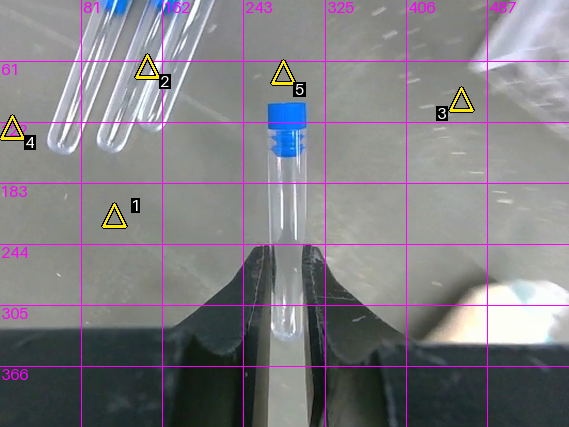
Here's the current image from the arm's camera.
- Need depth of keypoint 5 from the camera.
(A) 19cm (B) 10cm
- (A) 19cm
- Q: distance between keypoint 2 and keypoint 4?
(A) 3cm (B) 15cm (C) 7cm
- (C) 7cm
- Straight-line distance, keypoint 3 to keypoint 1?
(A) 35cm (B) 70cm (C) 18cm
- (C) 18cm
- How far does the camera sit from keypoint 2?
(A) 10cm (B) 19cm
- (B) 19cm
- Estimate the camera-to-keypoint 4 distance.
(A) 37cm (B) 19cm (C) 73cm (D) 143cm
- (B) 19cm
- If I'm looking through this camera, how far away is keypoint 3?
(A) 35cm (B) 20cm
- (B) 20cm
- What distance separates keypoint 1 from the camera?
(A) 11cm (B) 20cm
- (B) 20cm
